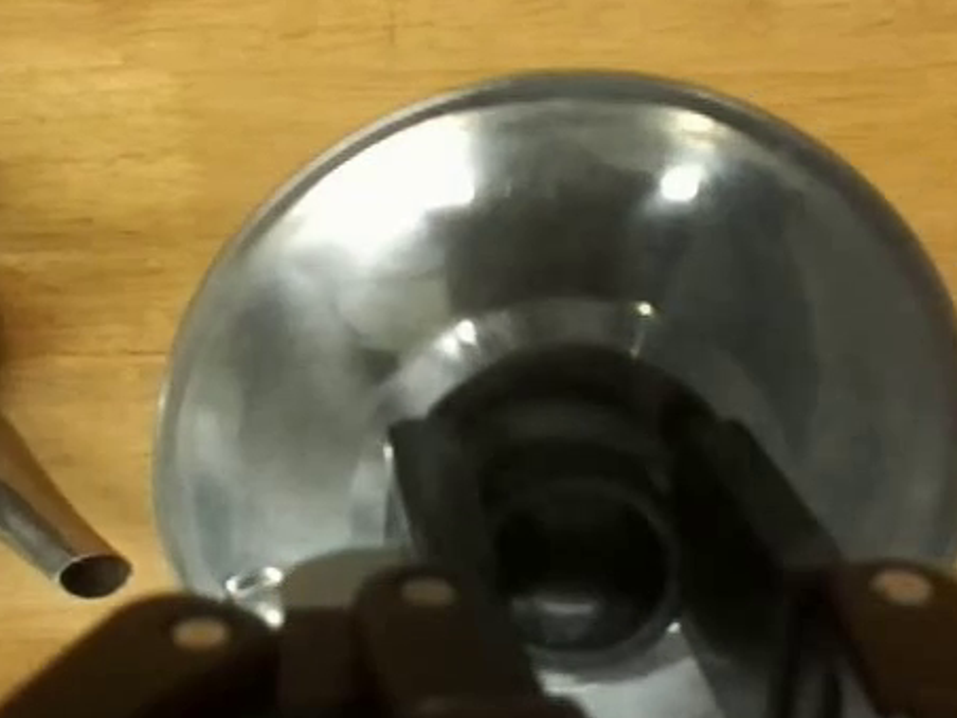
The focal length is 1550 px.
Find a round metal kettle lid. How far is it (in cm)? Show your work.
Position in the image: (576, 206)
Edges: (176, 341), (950, 308)
Size in the image = √((950 - 176)² + (341 - 308)²) = 775 px
Physical size ≈ 8.8 cm
Distance from the camera = focal length × physical size / size in the image = 1550 × 8.8 / 775 = 17.6 cm
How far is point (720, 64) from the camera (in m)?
0.349
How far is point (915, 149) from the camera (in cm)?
35.2
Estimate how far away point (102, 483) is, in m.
0.406
